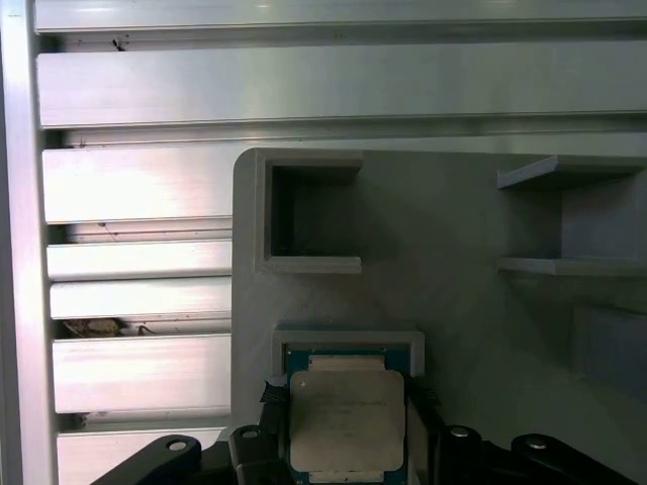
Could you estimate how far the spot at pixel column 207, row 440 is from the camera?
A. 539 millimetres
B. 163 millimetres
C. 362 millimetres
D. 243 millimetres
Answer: B.
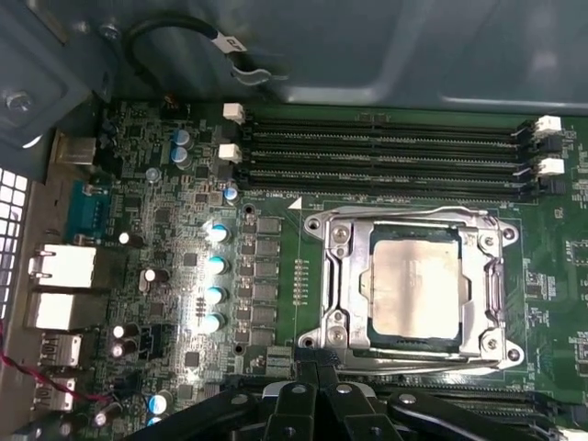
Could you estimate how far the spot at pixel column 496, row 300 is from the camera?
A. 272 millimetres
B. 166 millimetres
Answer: B.
